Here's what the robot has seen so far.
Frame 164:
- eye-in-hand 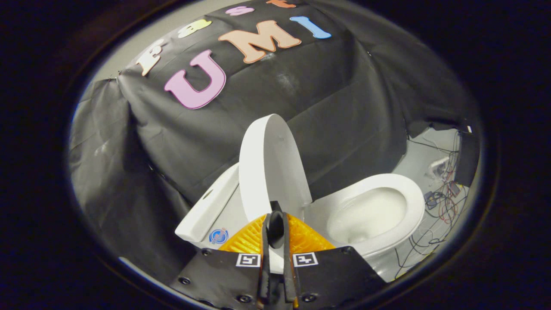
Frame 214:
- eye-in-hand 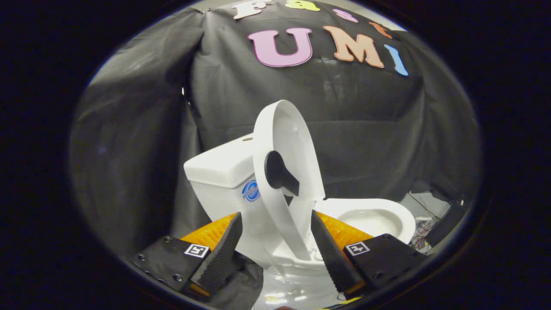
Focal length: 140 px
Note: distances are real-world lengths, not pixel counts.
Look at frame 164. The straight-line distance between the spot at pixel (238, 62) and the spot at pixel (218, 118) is 324 millimetres.
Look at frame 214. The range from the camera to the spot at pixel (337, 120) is 612 millimetres.
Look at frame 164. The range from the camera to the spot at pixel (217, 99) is 542 millimetres.
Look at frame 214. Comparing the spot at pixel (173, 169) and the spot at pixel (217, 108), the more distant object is the spot at pixel (217, 108).
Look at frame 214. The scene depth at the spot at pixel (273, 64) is 508 millimetres.
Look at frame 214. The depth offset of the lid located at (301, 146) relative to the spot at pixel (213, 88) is -89 millimetres.
